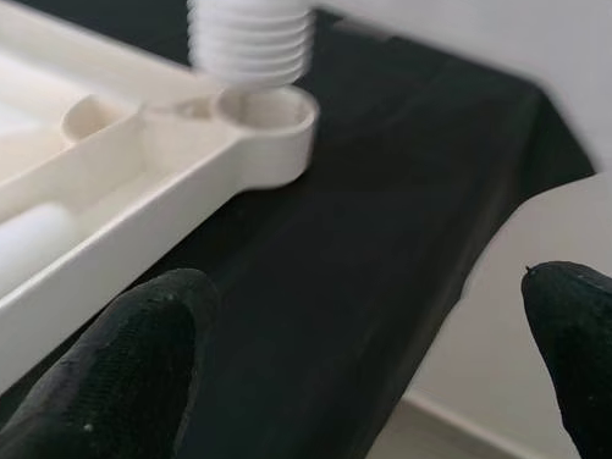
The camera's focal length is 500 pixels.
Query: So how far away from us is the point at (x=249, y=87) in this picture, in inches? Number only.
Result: 10.3
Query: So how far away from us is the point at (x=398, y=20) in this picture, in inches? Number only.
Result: 20.5
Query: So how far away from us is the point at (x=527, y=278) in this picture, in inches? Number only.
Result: 3.8
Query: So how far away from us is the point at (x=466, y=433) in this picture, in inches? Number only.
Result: 33.7
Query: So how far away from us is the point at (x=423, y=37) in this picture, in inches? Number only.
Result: 20.4
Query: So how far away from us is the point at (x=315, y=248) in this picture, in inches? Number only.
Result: 11.2
